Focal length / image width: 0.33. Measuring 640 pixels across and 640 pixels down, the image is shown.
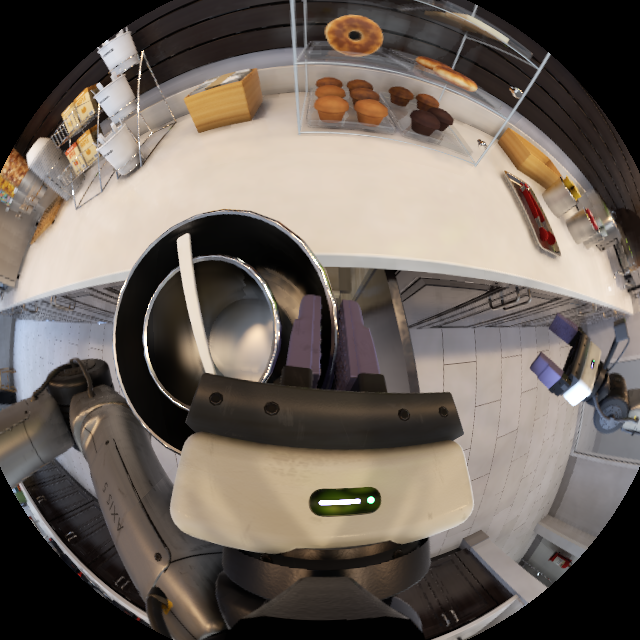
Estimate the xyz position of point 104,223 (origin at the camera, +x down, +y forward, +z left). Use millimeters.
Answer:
(-234, 282, 522)

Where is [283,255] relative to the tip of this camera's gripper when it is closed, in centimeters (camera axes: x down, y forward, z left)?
(-5.1, 2.6, 3.2)

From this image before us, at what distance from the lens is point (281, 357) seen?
0.145m

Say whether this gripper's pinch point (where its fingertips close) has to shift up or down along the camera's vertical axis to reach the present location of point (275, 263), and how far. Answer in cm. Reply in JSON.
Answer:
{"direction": "up", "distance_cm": 5.2}

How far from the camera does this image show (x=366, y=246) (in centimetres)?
26.4

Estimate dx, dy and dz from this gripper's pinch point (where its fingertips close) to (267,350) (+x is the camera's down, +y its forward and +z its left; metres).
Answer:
(0.032, 0.091, 0.060)

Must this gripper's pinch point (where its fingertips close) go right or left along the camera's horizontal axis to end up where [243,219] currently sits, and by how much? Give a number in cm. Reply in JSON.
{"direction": "left", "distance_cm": 5.7}

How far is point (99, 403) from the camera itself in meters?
0.101

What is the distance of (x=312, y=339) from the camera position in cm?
9.1

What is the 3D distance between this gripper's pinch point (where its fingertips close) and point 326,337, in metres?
0.010

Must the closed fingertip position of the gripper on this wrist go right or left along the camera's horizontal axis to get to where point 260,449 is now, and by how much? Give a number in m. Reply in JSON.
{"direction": "left", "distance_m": 0.020}

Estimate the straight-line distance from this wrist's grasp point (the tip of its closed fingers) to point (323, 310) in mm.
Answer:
10

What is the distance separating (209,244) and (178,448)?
0.160m

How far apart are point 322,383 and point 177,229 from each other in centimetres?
15.0

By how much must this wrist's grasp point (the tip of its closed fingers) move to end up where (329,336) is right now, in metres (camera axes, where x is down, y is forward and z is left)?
(0.008, -0.010, -0.002)

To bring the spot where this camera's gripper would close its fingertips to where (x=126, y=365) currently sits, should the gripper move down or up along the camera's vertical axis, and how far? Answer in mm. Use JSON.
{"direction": "down", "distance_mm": 35}

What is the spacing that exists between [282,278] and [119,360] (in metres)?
0.171

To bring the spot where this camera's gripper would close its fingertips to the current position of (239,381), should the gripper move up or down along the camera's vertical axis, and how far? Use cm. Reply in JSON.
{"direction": "down", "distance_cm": 1.9}

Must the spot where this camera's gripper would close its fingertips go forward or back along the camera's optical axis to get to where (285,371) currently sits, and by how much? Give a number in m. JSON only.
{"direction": "back", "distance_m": 0.056}

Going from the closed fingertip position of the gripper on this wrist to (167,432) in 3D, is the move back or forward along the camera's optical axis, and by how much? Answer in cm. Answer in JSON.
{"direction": "back", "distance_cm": 2.2}
